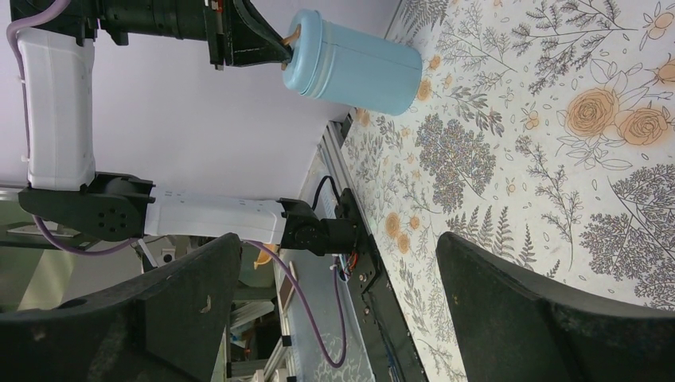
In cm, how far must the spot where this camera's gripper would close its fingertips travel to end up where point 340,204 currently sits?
53.9

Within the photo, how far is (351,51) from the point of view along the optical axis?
44.9 cm

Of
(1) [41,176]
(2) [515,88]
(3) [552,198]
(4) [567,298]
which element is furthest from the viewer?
(1) [41,176]

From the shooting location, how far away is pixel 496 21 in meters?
0.378

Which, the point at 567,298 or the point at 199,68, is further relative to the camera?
the point at 199,68

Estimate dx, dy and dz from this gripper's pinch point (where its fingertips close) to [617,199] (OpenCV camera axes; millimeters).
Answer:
(209, -15, 107)

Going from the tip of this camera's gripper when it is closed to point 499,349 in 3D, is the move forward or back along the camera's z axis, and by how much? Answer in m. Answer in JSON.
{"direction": "back", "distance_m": 0.058}

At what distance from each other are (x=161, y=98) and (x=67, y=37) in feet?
1.086

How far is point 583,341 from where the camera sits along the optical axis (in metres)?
0.059

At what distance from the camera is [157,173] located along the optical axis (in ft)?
2.662

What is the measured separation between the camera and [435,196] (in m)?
0.445

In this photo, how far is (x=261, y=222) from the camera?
533mm

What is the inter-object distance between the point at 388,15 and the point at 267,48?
0.306m

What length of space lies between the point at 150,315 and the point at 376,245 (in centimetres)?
50.4

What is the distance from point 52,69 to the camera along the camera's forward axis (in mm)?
367

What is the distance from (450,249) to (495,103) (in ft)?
0.964

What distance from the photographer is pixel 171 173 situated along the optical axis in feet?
2.692

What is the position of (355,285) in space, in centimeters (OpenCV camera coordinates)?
(2.6, 16.1, 61.4)

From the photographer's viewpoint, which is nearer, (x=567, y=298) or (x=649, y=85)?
(x=567, y=298)

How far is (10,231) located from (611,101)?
101.0 centimetres

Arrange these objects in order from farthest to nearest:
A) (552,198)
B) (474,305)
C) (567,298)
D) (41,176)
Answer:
(41,176), (552,198), (474,305), (567,298)

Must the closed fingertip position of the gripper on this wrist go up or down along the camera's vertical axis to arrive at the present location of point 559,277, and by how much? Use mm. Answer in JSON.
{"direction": "down", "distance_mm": 52}

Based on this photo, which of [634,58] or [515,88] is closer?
[634,58]

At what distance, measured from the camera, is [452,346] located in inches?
15.56

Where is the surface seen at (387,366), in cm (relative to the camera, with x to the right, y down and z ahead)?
(6.8, 25.1, 50.1)

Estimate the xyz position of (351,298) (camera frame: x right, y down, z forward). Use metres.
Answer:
(0.019, 0.189, 0.626)

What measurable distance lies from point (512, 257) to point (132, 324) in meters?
0.338
